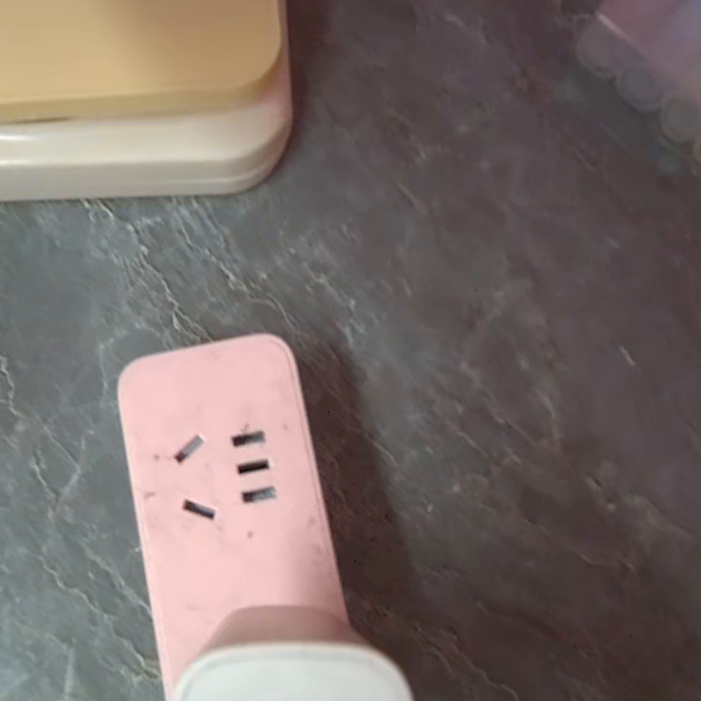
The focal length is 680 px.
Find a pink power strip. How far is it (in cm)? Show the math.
Pixel: (229, 501)
Opposite edges: (139, 531), (322, 496)
Size in pixels = sqrt((322 - 139)^2 + (531 - 496)^2) = 186 px
Actual size: about 4.4 cm
Distance = focal length * actual size / size in pixels = 680 * 4.4 / 186 = 16.1 cm
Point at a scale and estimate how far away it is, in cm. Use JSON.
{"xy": [40, 47], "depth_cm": 16.7}
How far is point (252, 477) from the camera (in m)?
0.161
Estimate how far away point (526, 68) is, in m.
0.209
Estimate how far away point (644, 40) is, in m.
0.195
